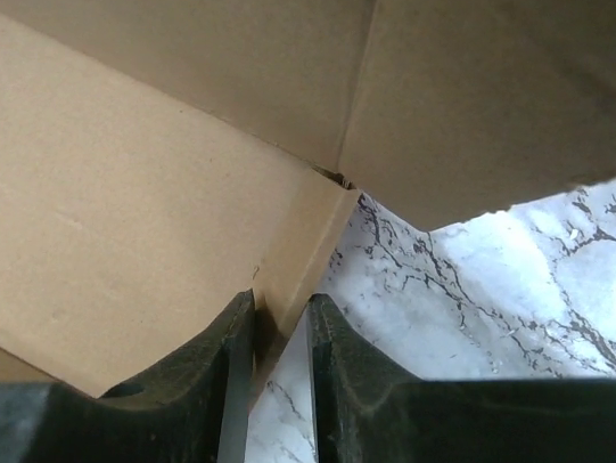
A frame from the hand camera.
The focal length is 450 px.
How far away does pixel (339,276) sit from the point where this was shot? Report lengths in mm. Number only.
162
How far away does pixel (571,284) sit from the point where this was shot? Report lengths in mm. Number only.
143
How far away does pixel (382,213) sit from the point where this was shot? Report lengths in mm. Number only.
155
